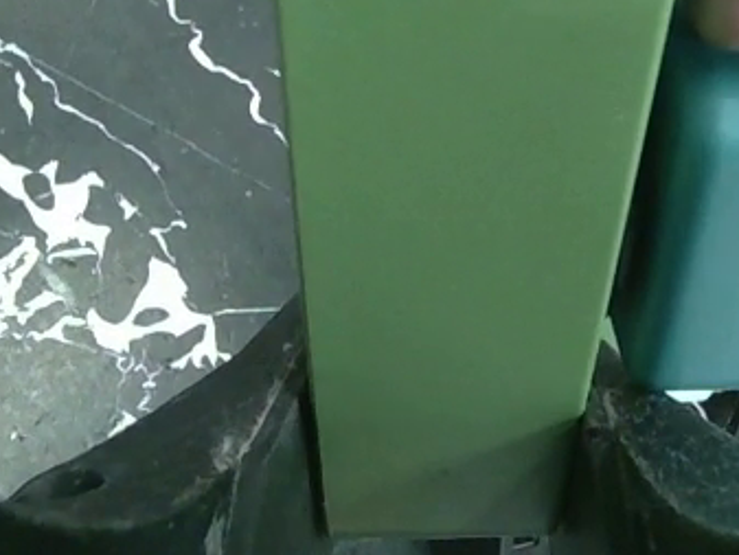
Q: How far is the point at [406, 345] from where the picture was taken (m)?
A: 0.099
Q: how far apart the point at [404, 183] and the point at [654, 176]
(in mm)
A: 28
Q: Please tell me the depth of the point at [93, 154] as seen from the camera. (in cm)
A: 24.4
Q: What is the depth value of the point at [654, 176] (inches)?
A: 3.7
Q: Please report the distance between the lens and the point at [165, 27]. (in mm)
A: 256
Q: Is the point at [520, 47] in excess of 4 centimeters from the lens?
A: Yes.
